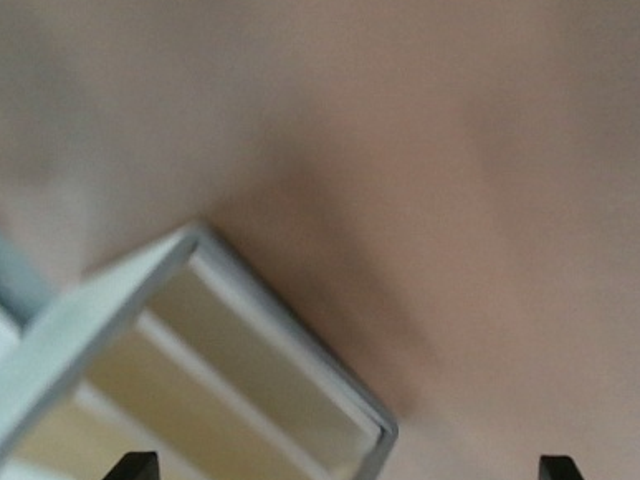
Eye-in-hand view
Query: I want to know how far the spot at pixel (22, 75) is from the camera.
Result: That's 53.0 centimetres.
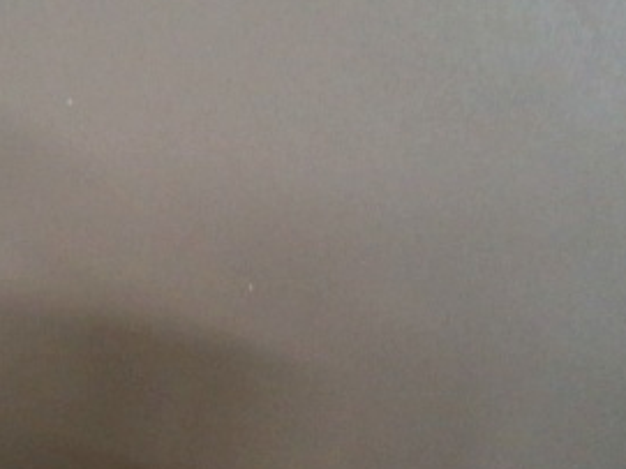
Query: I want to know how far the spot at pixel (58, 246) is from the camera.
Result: That's 33.2 centimetres.
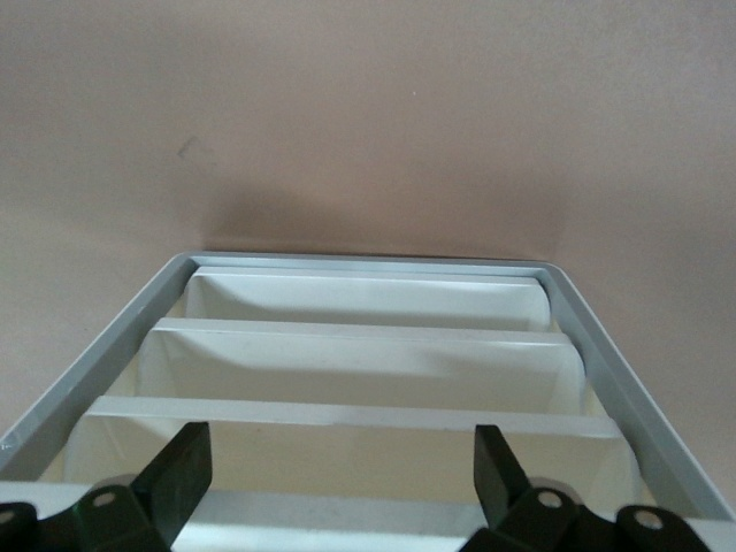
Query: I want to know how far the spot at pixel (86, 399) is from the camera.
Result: That's 21.3 centimetres.
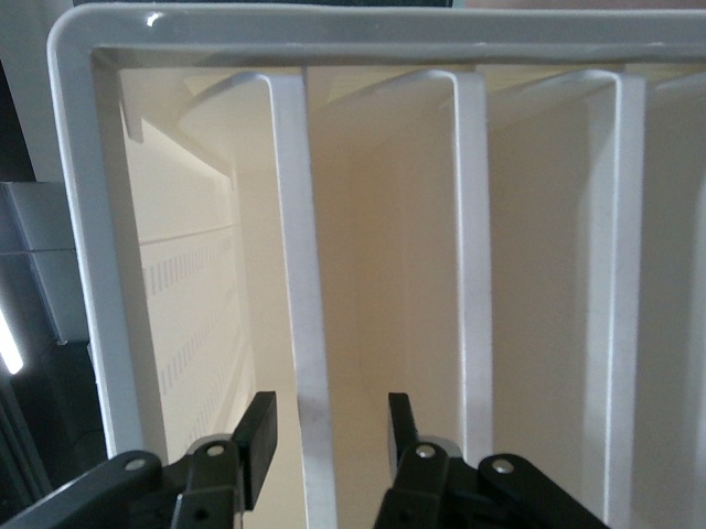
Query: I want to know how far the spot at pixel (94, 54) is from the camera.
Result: That's 12.9 centimetres.
